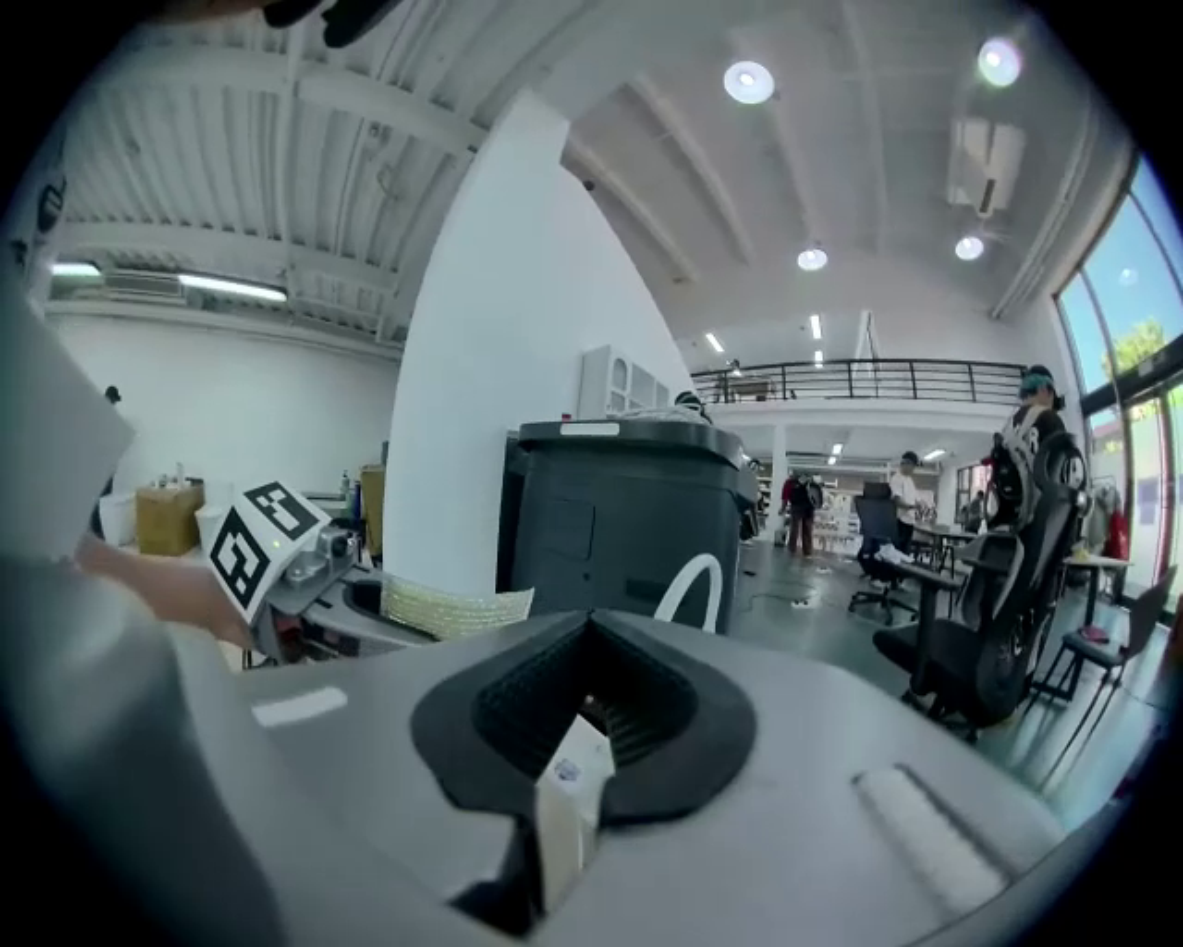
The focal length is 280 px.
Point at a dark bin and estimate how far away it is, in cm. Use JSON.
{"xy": [621, 502], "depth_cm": 53.0}
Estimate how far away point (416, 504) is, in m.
0.520
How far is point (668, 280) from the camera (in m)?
4.989
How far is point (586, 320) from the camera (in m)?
1.930
